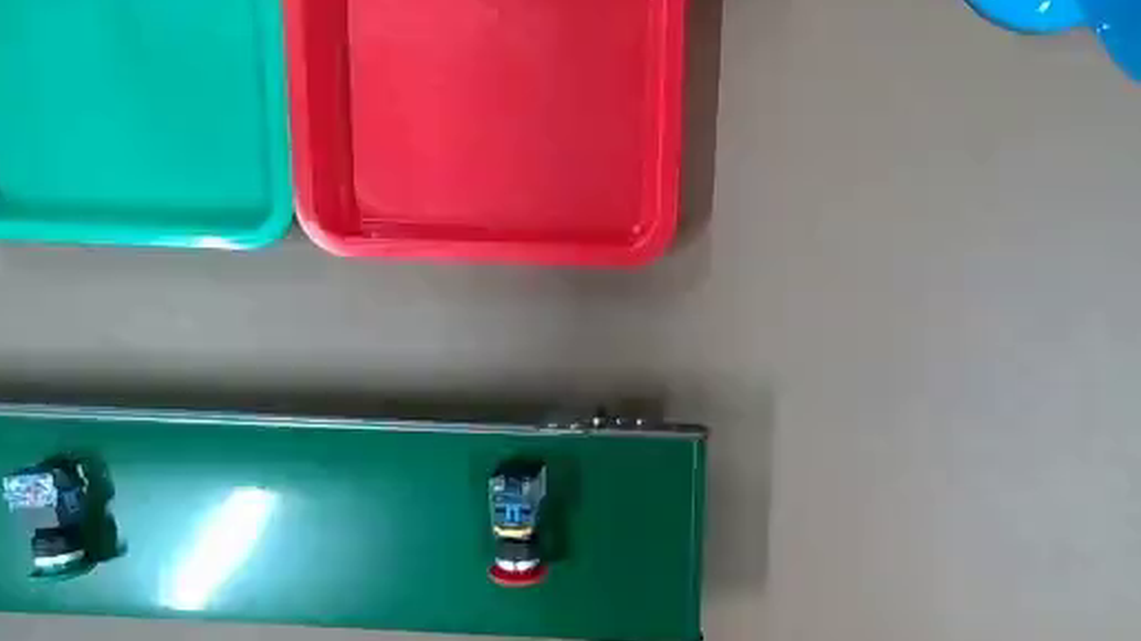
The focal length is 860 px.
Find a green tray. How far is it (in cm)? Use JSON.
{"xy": [129, 20], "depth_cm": 58.7}
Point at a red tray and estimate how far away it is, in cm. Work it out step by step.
Position in the image: (487, 16)
Edges: (290, 66), (682, 66)
Apparent size = 682 - 290 = 392 px
True size: about 25.8 cm
Distance = focal length * true size / apparent size = 860 * 25.8 / 392 = 56.6 cm
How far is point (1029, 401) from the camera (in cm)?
62.6
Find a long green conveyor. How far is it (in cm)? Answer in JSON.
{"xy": [250, 518], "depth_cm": 59.5}
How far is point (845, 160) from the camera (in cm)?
59.3
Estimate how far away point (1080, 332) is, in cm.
61.3
